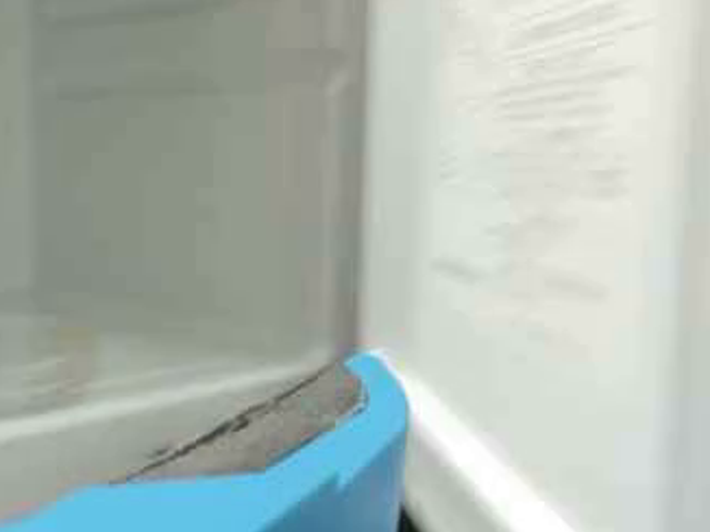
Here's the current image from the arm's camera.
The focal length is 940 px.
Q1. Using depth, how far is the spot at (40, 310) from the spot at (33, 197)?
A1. 9.0cm

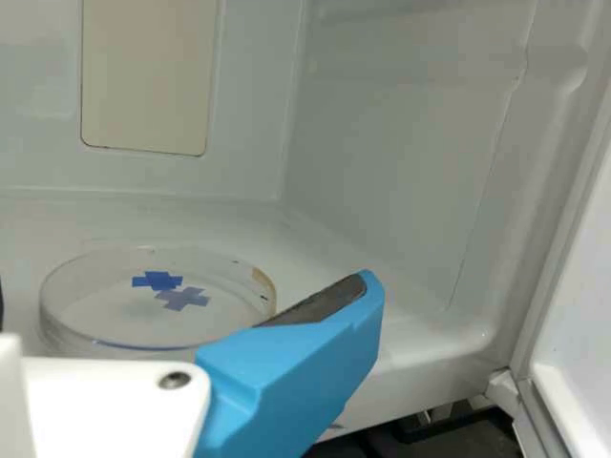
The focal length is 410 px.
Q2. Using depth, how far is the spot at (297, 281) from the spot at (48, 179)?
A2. 23.3cm

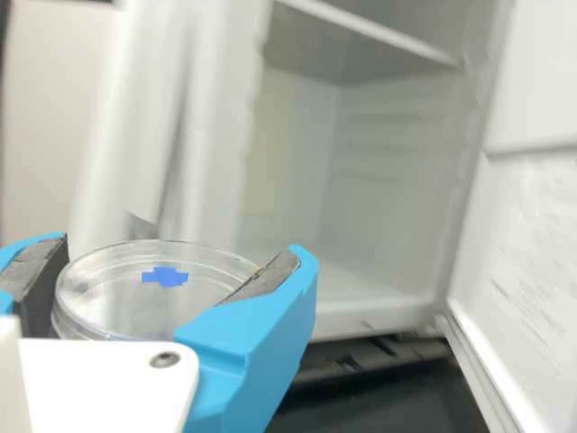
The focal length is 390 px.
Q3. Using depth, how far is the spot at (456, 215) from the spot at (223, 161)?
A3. 28.5cm

